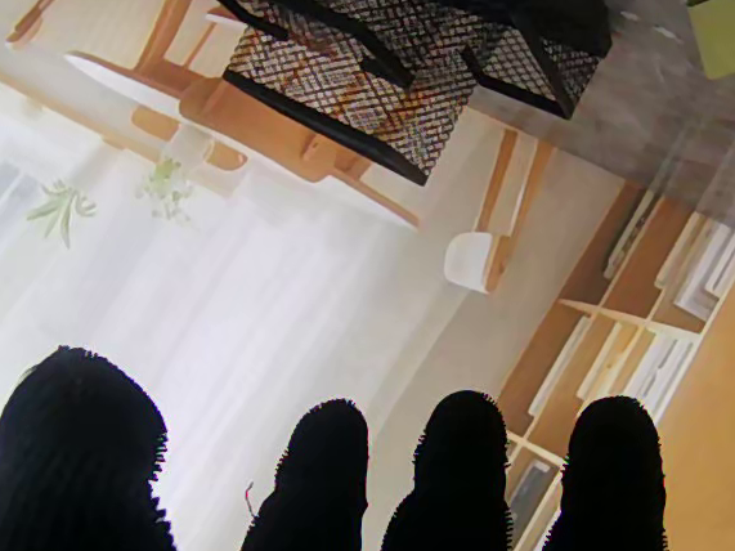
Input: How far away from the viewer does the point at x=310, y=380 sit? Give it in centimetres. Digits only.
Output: 56.4
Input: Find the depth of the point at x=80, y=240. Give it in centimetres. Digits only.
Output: 66.3
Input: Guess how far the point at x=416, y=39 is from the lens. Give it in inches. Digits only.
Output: 11.9
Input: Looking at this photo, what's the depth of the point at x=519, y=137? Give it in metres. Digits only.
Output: 0.589
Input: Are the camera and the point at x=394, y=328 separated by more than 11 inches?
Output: Yes.
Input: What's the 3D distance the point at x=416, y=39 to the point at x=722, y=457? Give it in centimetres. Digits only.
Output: 37.7
